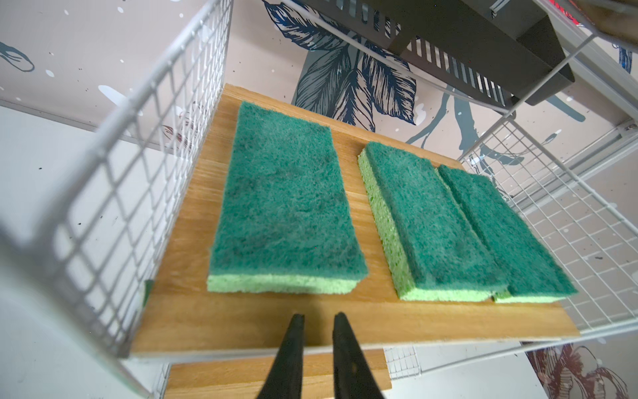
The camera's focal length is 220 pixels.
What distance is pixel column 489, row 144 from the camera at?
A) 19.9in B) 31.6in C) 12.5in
A

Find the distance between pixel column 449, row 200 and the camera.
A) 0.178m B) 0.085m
A

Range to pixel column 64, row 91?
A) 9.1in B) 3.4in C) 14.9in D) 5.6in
C

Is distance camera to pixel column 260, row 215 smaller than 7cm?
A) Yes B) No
B

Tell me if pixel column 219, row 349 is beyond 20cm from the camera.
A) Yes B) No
B

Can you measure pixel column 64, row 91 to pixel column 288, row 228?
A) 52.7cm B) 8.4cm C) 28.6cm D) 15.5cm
A

